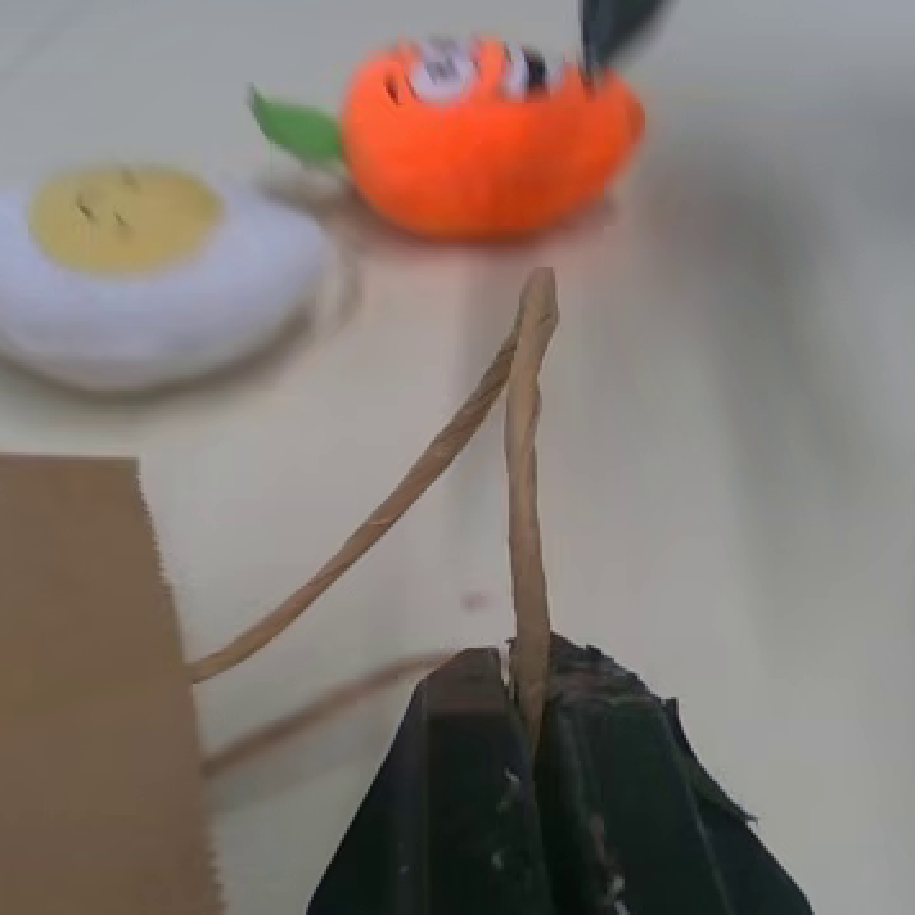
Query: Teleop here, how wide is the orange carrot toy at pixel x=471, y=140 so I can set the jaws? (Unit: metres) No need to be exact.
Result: 0.06
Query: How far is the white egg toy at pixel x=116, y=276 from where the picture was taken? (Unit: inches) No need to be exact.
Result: 10
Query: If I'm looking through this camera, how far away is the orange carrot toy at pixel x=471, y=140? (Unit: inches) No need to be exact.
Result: 11
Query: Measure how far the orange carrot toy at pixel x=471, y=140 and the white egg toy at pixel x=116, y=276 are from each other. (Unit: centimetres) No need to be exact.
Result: 11
